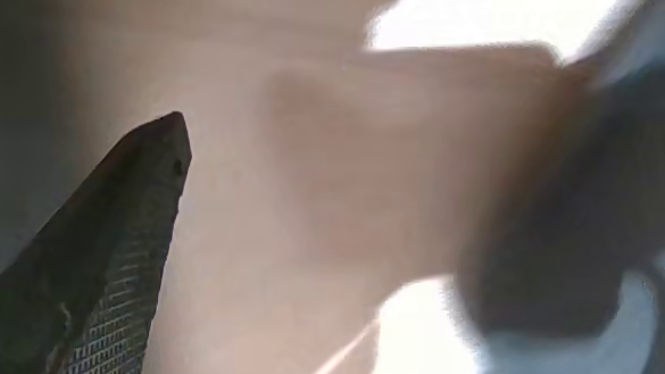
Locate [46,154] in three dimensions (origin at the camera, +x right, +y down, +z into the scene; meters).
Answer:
(-0.055, -0.007, 0.150)

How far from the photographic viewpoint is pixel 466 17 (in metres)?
0.144

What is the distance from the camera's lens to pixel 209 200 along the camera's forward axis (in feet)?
0.516

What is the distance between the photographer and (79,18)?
14.0cm

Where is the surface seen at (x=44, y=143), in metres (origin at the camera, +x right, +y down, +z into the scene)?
(-0.055, -0.008, 0.149)

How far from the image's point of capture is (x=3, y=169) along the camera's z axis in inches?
5.91

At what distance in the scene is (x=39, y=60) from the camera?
0.142m

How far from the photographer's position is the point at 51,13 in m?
0.139

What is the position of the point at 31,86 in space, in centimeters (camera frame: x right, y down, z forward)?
(-5.6, -1.9, 14.4)

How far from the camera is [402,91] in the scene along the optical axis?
5.90 inches

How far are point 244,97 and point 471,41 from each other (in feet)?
0.153

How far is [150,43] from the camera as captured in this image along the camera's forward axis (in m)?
0.142

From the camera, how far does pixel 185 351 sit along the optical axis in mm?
170
